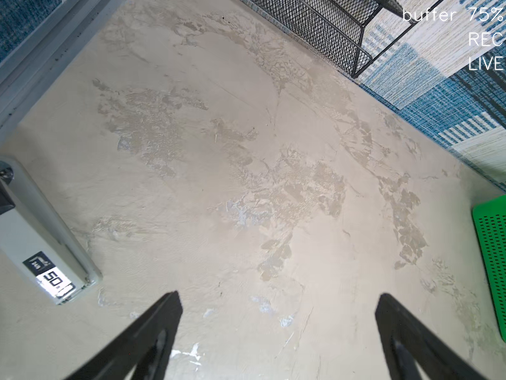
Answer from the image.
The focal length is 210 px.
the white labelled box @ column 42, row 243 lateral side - Left.
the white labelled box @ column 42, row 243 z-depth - 17.8 cm.
